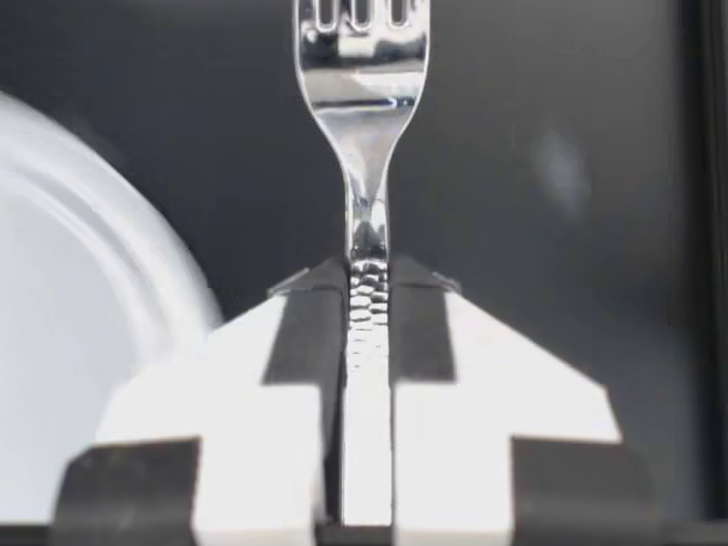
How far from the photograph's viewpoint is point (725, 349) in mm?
364

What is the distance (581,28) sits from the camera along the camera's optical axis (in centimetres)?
34.2

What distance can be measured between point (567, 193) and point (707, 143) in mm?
66

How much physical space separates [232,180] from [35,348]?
112mm

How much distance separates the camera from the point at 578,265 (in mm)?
364

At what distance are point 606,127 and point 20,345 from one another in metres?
0.279

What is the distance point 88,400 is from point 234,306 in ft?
0.247

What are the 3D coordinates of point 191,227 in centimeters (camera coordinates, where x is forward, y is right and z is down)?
(34.0, -7.7, -2.0)

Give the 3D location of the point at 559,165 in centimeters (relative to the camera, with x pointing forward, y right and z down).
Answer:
(35.5, 9.0, -5.0)

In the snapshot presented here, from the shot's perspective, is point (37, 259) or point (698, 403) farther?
point (698, 403)

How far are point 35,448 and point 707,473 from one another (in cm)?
31.5

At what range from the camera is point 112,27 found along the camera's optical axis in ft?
1.067

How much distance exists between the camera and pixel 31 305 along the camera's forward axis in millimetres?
328

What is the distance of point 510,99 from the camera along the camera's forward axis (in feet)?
1.137

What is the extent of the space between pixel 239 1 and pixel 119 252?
0.120 meters

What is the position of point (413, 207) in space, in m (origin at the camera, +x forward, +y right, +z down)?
(0.353, 0.023, -0.030)

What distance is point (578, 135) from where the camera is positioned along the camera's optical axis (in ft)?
1.158

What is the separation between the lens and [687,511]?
0.376 m

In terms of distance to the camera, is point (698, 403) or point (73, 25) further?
point (698, 403)

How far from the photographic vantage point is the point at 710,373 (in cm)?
37.4
